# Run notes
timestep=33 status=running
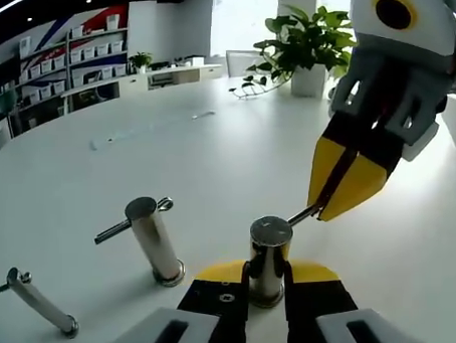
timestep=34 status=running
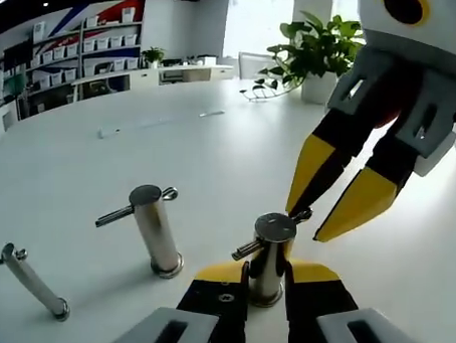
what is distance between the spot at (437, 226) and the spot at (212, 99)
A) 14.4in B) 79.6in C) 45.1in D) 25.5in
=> D)
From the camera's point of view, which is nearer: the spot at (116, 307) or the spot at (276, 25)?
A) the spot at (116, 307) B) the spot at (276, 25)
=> A)
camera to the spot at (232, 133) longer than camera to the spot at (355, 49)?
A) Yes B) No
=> B)
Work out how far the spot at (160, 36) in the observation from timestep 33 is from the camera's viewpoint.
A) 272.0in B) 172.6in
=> B)
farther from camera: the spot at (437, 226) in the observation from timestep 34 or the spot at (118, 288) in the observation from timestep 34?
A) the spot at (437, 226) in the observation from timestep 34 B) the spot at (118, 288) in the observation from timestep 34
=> A)
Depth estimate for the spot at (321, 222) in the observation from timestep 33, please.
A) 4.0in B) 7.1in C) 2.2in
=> B)
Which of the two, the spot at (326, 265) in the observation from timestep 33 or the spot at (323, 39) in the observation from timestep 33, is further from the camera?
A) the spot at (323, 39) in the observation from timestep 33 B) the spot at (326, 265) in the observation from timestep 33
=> A)
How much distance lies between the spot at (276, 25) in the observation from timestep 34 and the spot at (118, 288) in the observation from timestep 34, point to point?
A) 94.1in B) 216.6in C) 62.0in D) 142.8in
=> D)
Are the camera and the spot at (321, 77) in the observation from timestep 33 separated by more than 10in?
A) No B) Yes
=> B)
